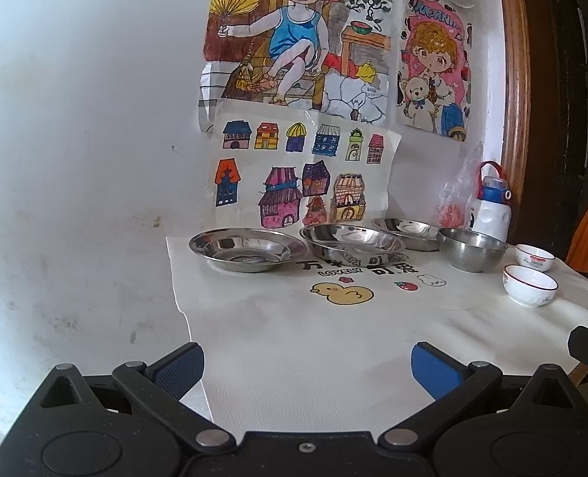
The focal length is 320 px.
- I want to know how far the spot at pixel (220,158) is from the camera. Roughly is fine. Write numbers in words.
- Twenty inches.
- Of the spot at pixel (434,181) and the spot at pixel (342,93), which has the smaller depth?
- The spot at pixel (342,93).
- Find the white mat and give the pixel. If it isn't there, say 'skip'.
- (304,329)
